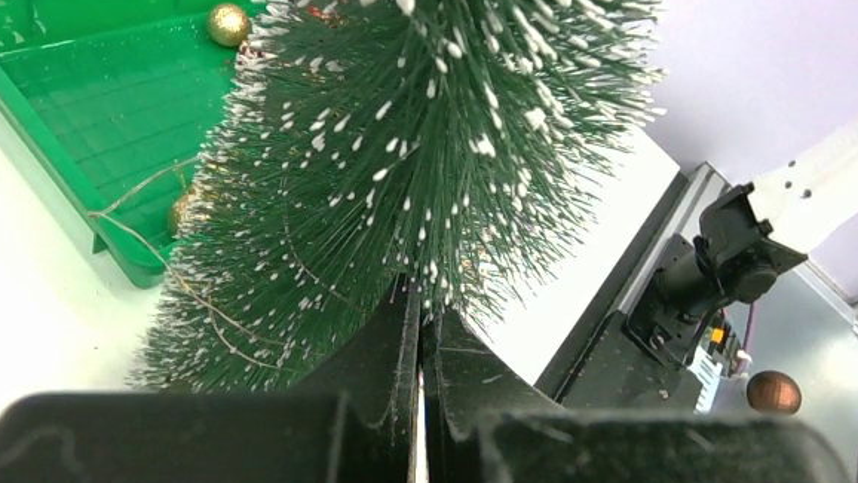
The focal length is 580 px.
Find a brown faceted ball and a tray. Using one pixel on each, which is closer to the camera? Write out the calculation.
Brown faceted ball: pixel (772, 393), depth ≈ 56.6 cm
Tray: pixel (97, 58), depth ≈ 46.9 cm
Comparison: 46.9 < 56.6
Closer: tray
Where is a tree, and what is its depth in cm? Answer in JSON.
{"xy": [453, 31], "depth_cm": 10.5}
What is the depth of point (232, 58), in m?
0.536
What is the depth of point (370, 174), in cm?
13.2
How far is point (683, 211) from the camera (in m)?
0.756
